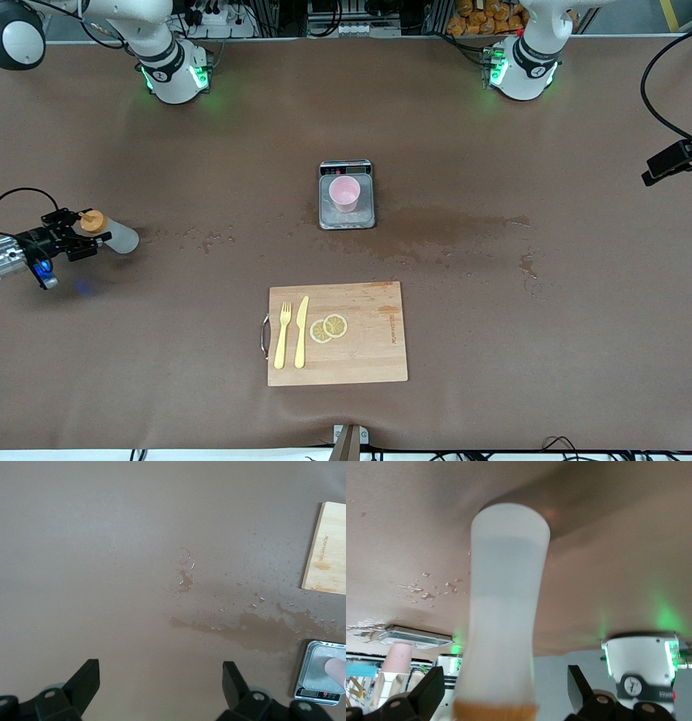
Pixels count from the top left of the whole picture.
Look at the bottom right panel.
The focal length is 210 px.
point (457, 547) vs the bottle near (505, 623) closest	the bottle near (505, 623)
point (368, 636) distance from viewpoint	80.7 cm
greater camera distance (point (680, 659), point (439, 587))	point (680, 659)
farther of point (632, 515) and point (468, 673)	point (632, 515)
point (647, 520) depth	17.0 cm
